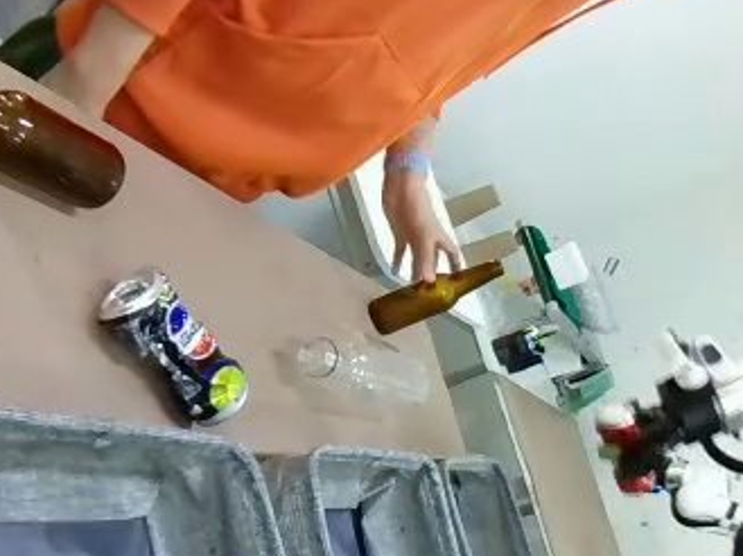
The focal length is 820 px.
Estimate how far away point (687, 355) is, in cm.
101.6
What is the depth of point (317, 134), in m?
0.82
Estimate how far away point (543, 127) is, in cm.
345.0
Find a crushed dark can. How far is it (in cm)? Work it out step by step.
Position in the image: (145, 313)
Edges: (117, 284), (236, 411)
Apparent size = sqrt((236 - 117)^2 + (411 - 284)^2) = 174 px
True size: about 13.2 cm
Depth = focal length * true size / apparent size = 820 * 13.2 / 174 = 62.2 cm
